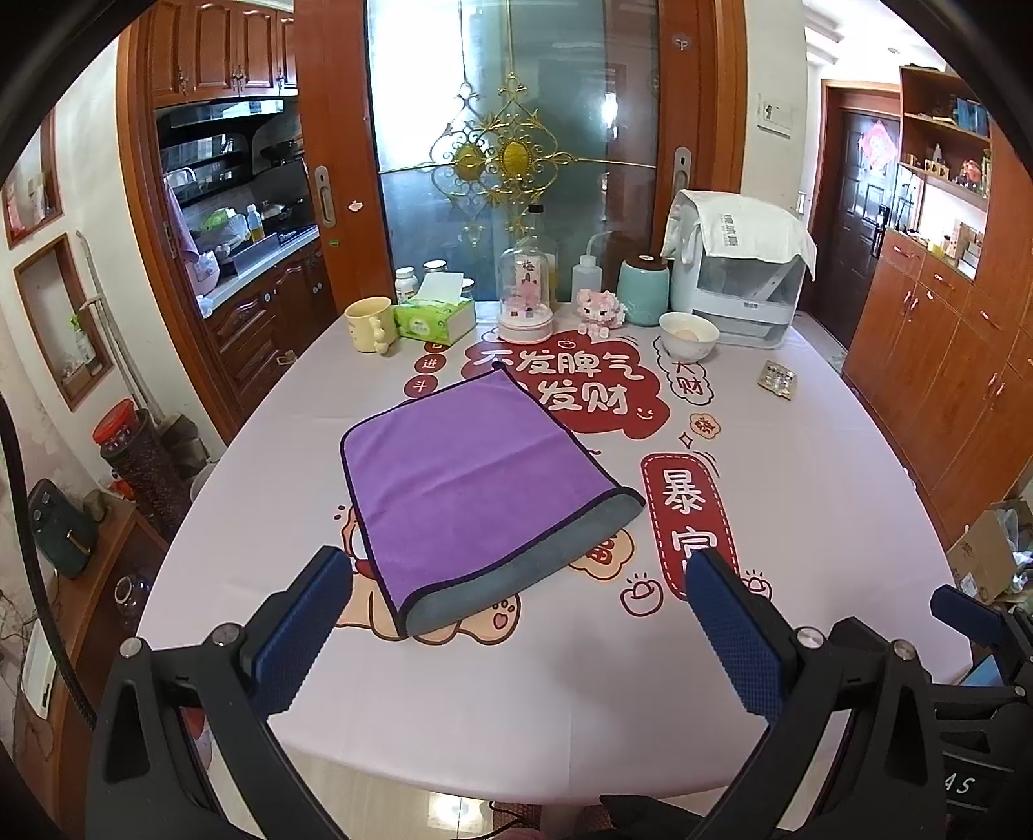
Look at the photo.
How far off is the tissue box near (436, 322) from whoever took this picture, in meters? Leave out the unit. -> 0.706
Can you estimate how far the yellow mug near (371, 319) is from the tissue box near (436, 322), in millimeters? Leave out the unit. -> 121
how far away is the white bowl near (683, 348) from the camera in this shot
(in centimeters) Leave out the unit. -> 65.0
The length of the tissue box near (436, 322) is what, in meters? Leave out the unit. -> 0.157
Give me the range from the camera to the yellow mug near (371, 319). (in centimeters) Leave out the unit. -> 67.1
